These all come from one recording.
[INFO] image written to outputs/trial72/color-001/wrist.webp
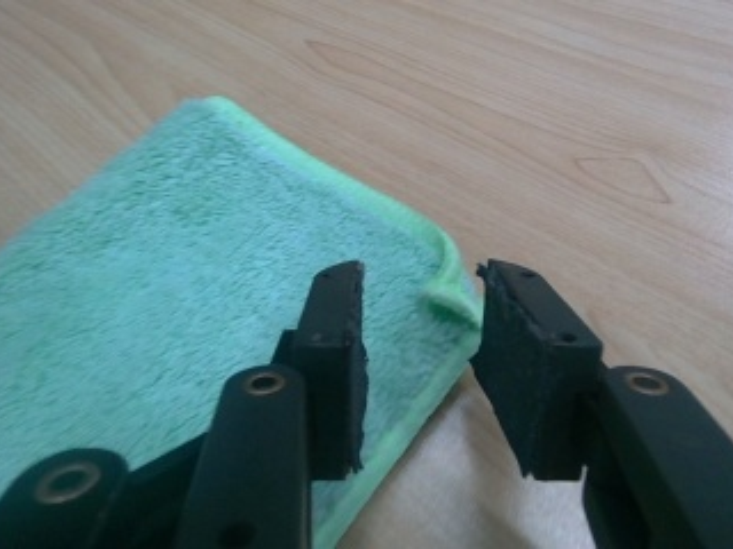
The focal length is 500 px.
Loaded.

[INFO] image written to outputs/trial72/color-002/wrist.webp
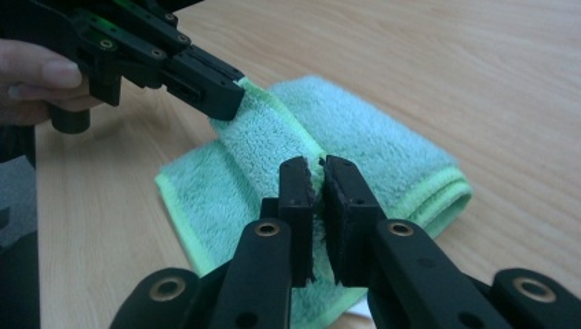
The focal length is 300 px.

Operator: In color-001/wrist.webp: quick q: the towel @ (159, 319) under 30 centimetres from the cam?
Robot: yes
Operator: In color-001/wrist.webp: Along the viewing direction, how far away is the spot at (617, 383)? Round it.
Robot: 7 centimetres
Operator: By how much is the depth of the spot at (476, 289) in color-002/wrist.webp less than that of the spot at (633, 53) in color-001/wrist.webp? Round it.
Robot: 14 centimetres
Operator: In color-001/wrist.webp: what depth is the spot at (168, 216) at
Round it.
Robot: 15 centimetres
